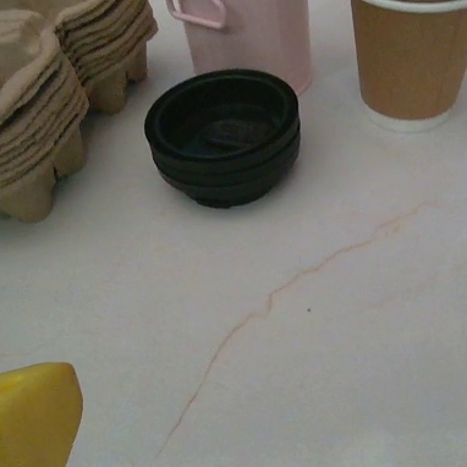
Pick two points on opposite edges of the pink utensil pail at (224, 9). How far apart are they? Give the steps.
Physical span ≈ 9.0 cm
Endpoints: (170, 12), (307, 5)
Span in the image = √((307 − 170)² + (12 − 5)²) = 137 px
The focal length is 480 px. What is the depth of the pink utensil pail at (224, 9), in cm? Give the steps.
Distance from the camera = focal length × physical span / span in the image = 480 × 9.0 / 137 = 31.5 cm
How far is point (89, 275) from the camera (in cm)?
25.8
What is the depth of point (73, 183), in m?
0.309
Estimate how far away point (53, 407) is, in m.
0.085
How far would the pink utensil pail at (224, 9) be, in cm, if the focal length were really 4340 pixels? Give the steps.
Distance from the camera = focal length × physical span / span in the image = 4340 × 9.0 / 137 = 285.1 cm
